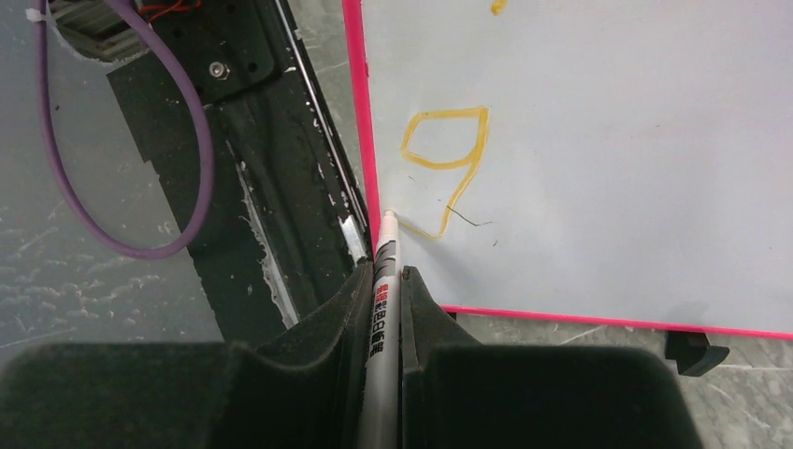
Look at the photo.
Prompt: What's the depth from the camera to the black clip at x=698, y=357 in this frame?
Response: It's 9.1 in away.

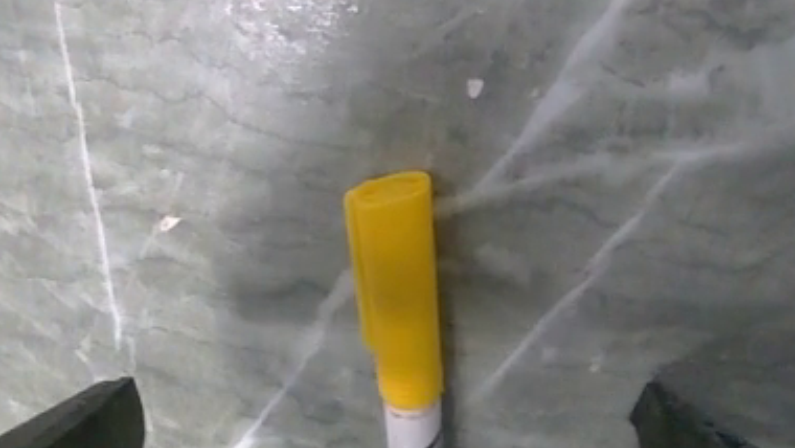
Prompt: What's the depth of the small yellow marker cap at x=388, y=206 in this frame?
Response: It's 5.2 in away.

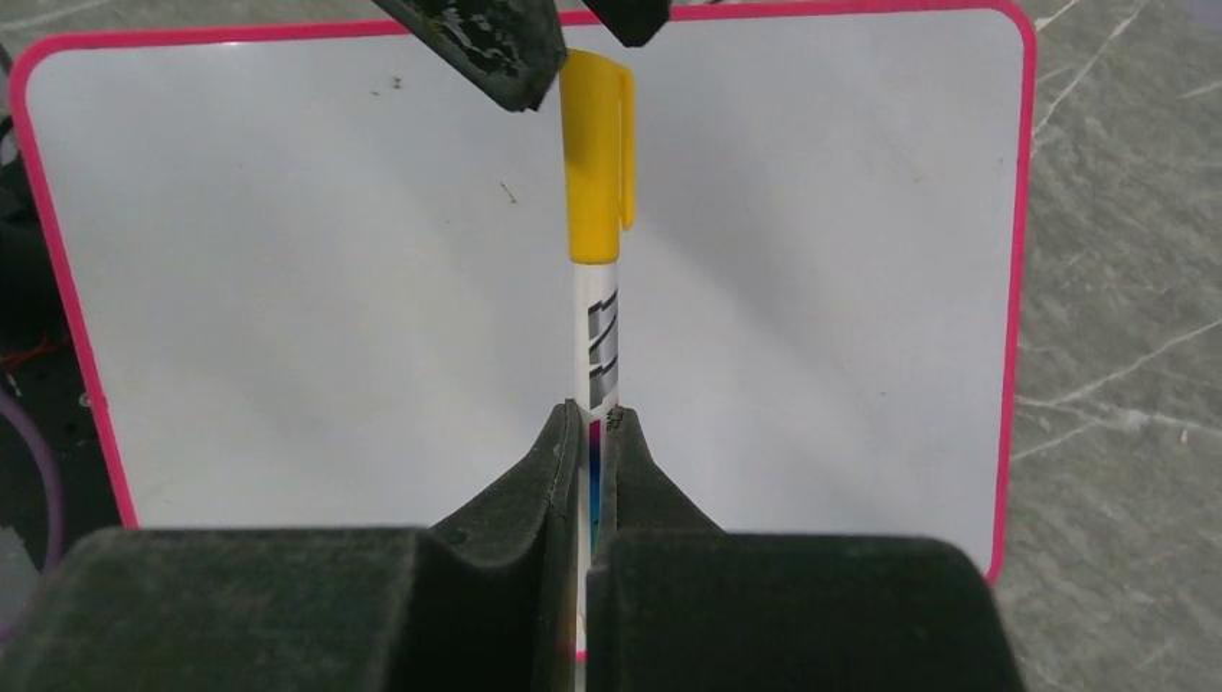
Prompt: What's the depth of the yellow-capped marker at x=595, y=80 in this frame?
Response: It's 4.7 in away.

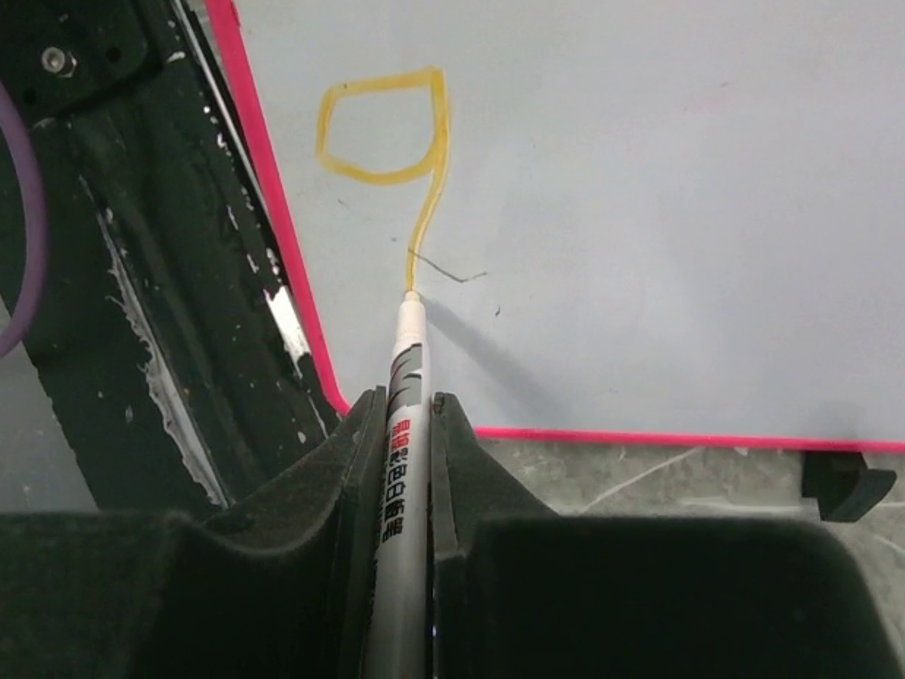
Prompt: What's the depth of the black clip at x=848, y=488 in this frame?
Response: It's 8.7 in away.

